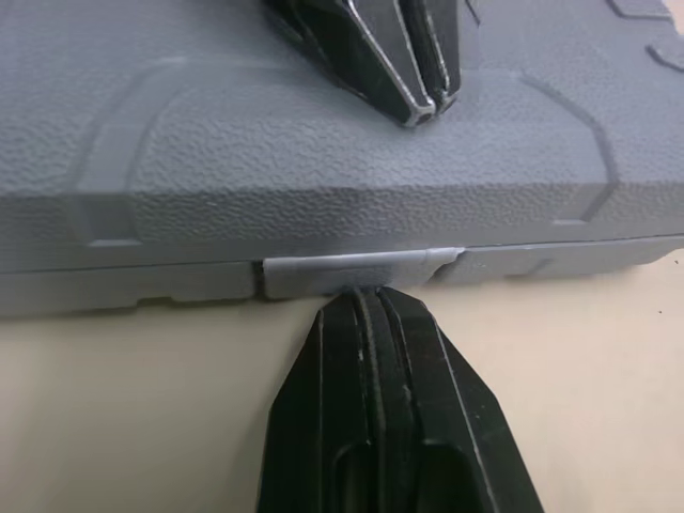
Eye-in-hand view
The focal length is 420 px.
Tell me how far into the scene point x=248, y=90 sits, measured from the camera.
7 centimeters
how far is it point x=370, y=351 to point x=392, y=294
2 centimeters
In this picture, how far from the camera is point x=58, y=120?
6 centimeters
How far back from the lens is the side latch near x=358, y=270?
9 centimeters
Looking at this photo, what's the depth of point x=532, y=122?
8 centimeters
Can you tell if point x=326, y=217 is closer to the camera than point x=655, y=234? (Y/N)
Y
